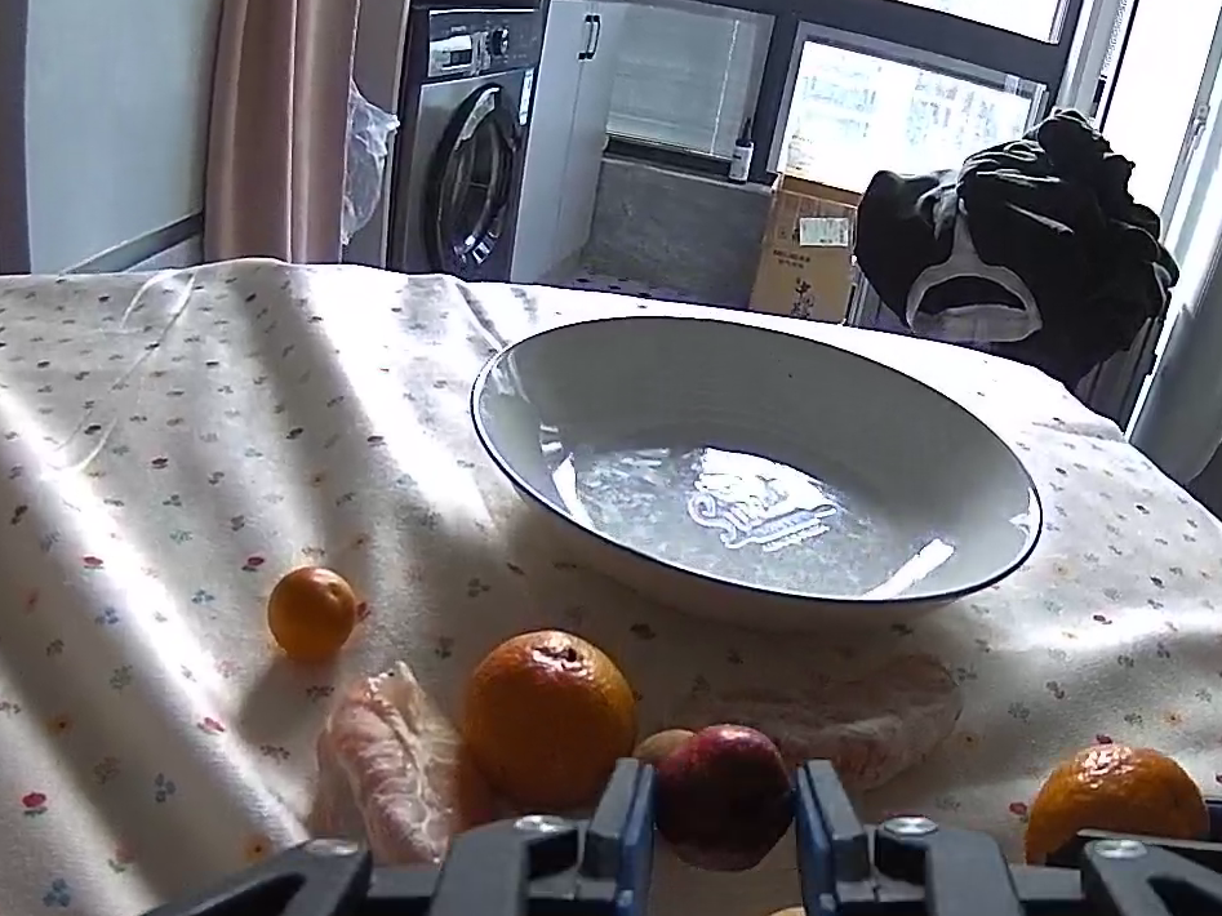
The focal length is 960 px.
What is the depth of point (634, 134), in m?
2.72
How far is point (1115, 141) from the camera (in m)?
1.88
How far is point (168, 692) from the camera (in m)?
0.21
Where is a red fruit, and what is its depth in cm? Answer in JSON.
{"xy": [721, 791], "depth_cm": 13.9}
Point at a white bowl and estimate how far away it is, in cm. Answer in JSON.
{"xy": [742, 471], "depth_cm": 37.5}
